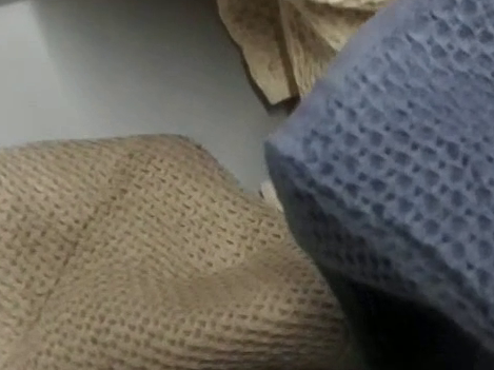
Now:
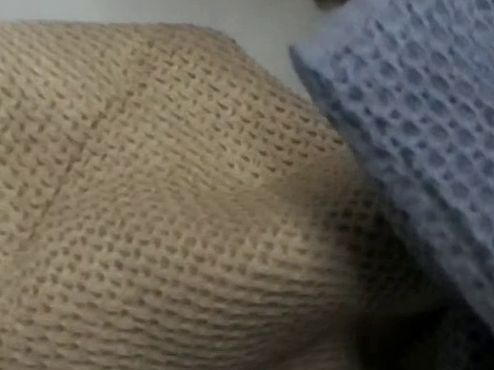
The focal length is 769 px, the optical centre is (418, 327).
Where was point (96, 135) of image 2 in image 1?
[86, 234]
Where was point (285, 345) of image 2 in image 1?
out of view
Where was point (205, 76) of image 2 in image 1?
[173, 181]
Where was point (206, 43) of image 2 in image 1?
[173, 152]
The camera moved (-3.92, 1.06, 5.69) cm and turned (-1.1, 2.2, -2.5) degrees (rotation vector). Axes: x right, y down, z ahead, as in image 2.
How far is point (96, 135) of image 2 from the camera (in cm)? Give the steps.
Same point in image 1: (86, 234)
Lens distortion: small
With the camera's turn undone = (86, 234) rotated by (1.1, -2.2, 2.5) degrees = (54, 202)
Parallax in y = 202 - 135 = 67 px
Pixels from centre = 202 - 327 = -125 px
Depth = (focal length · move down - pixels from centre · move ahead) / parallax = (769 · 1.06 - (-125) · 5.69) / 67 = (815.14 - (-711.25)) / 67 = 1526.39 / 67 = 22.8 cm
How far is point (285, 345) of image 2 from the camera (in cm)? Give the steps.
Same point in image 1: out of view, so can't triangulate
Depth by eye ≈ 21.8 cm
